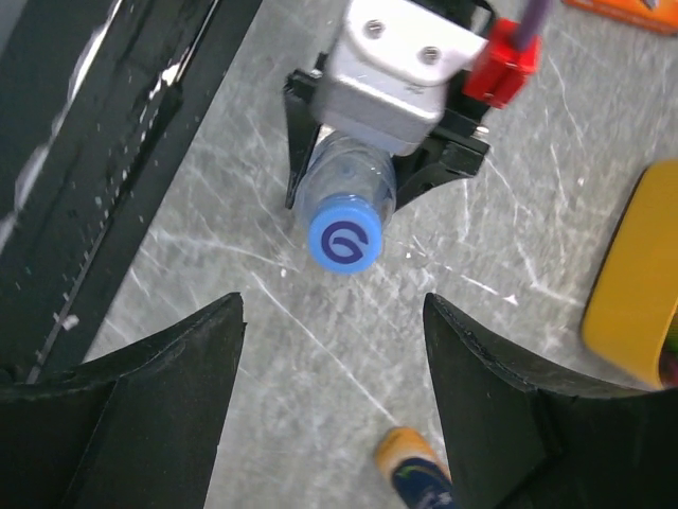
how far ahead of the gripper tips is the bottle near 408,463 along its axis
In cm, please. Roughly 3.0 centimeters
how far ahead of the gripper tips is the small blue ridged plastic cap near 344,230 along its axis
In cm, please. Roughly 3.5 centimeters
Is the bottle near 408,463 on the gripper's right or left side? Right
